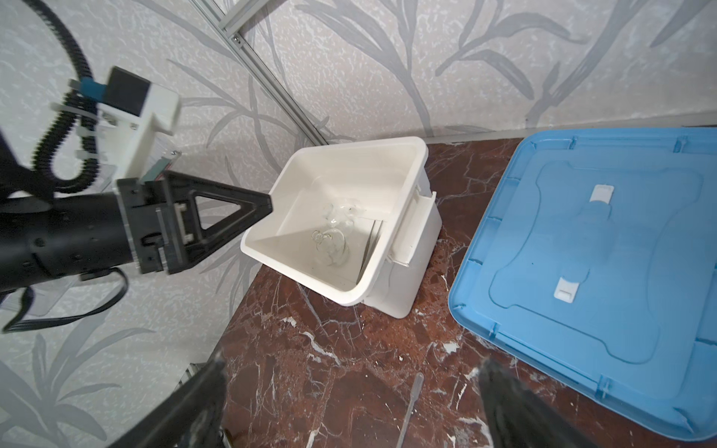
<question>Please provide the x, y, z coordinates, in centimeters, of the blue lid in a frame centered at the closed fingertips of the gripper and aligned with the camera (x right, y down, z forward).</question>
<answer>(29.2, 1.4, 21.5)</answer>
